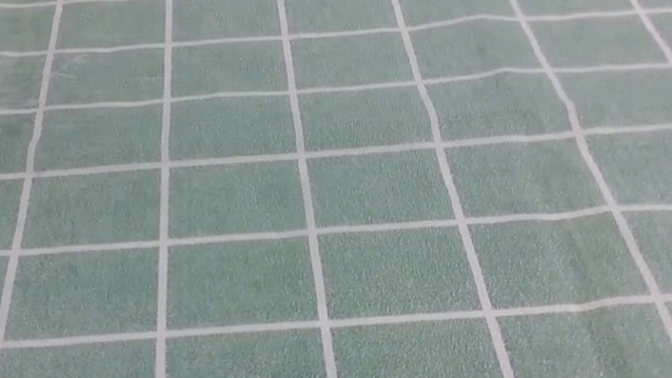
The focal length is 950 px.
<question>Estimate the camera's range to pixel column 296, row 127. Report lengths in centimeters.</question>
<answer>35.4</answer>
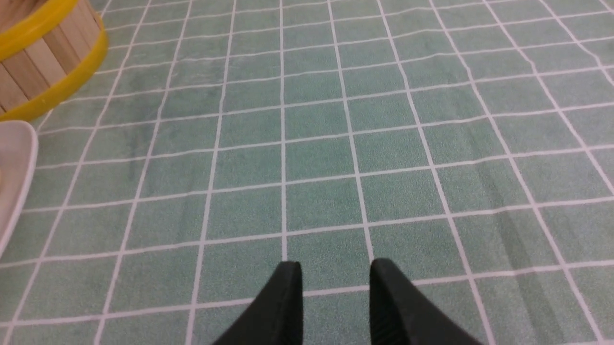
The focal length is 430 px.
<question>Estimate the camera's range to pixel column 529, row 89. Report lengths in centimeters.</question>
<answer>32.1</answer>
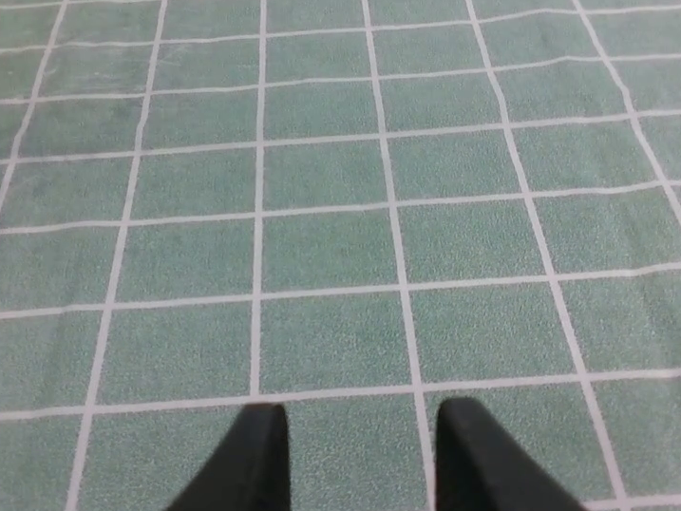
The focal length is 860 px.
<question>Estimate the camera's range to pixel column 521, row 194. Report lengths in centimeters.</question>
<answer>31.1</answer>
